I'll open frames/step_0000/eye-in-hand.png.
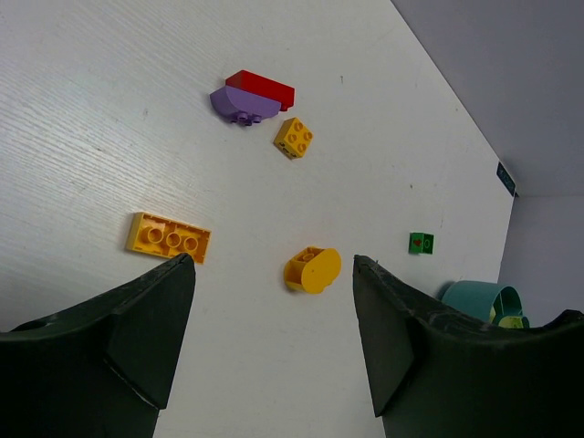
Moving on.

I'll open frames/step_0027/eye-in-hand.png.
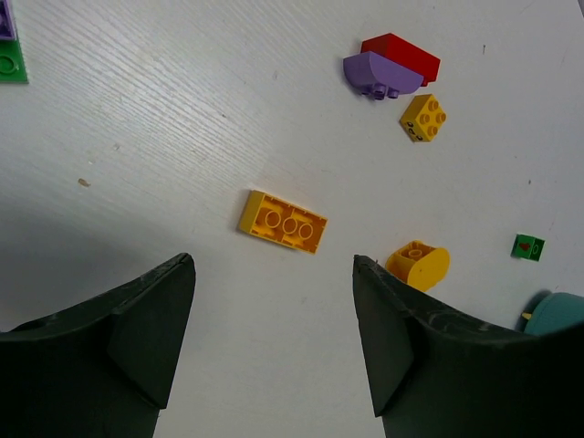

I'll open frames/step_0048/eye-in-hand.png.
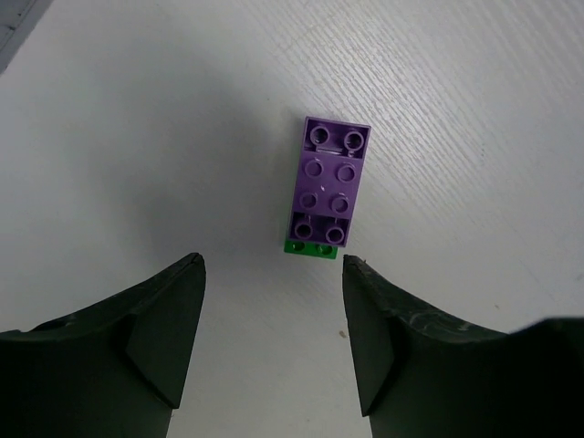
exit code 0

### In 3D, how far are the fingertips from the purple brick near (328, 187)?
Roughly 53 mm.

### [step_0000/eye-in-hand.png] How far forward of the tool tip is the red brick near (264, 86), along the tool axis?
About 240 mm along the axis.

